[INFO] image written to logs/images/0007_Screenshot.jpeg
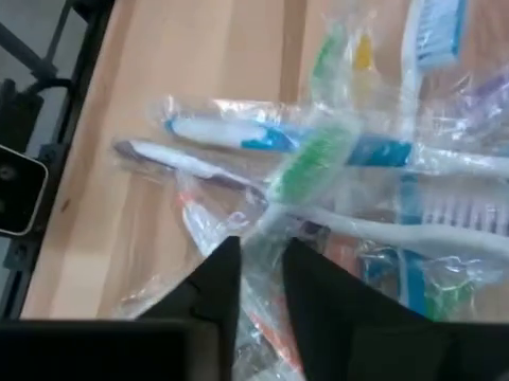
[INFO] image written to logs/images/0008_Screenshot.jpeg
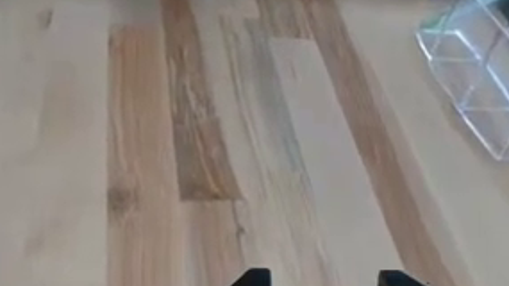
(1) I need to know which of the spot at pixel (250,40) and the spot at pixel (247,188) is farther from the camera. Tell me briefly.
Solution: The spot at pixel (250,40) is more distant.
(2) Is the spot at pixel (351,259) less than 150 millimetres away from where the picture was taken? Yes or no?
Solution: No
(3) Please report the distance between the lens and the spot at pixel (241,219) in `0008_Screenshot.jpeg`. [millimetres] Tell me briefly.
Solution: Its depth is about 355 millimetres.
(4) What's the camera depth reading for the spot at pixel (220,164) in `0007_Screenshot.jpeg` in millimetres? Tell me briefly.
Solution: I'd say 157 millimetres.
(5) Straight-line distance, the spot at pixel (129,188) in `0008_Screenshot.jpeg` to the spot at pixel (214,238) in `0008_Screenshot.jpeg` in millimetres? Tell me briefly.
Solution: Roughly 63 millimetres.
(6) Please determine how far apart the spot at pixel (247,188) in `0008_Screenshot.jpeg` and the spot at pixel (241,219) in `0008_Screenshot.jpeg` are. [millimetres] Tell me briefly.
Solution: I'd say 26 millimetres.
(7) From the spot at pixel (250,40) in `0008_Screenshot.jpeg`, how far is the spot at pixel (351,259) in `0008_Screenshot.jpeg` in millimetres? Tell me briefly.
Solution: I'd say 230 millimetres.
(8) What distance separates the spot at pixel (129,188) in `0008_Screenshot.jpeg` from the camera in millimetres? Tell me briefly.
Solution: The camera is 358 millimetres from the spot at pixel (129,188) in `0008_Screenshot.jpeg`.
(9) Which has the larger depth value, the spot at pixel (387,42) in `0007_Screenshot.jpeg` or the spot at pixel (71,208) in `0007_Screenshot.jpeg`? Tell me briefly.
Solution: Probably the spot at pixel (71,208) in `0007_Screenshot.jpeg`.
